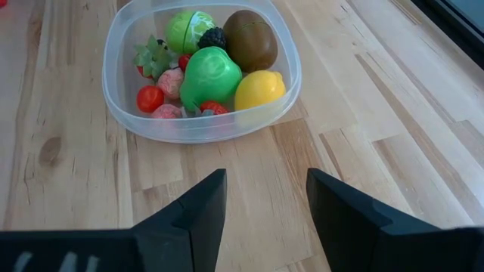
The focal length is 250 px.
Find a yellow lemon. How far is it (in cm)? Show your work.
Location: (261, 88)
Edge pixels: (235, 94), (283, 81)
Span in the image = √((283 - 235)² + (94 - 81)²) = 50 px
Actual span ≈ 4.4 cm
Distance from the camera = focal length · actual span / span in the image = 250 · 4.4 / 50 = 22.0 cm
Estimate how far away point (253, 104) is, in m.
0.207
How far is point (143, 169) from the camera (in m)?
0.211
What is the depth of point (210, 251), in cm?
7.8
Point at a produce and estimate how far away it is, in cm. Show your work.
Location: (249, 34)
Edge pixels: (227, 45), (274, 35)
Span in the image = √((274 - 227)² + (45 - 35)²) = 48 px
Actual span ≈ 4.6 cm
Distance from the camera = focal length · actual span / span in the image = 250 · 4.6 / 48 = 24.0 cm
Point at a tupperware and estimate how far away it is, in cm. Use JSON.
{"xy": [141, 19], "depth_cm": 25.2}
